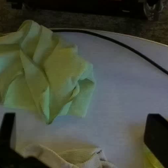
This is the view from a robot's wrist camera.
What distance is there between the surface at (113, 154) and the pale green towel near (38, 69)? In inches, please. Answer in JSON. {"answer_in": 9.9}
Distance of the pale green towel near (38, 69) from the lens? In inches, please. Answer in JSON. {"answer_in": 20.6}
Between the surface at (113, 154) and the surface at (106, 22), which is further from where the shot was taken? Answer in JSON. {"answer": "surface at (106, 22)"}
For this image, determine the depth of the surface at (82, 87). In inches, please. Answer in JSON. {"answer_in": 21.4}
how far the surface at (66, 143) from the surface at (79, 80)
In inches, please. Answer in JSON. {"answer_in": 6.0}
